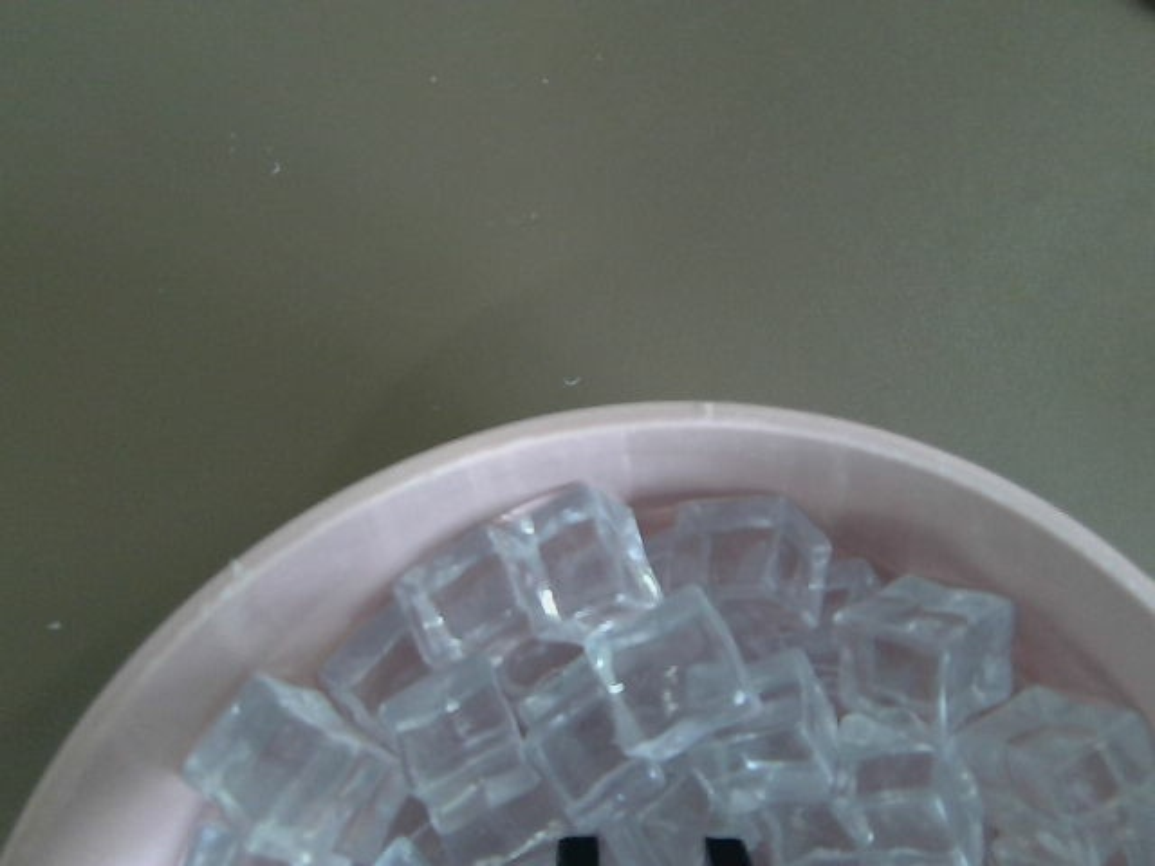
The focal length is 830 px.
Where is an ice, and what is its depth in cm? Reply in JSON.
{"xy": [924, 648], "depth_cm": 15.4}
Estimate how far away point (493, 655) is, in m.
0.163
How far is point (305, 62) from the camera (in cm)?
22.2
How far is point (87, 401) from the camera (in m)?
0.214
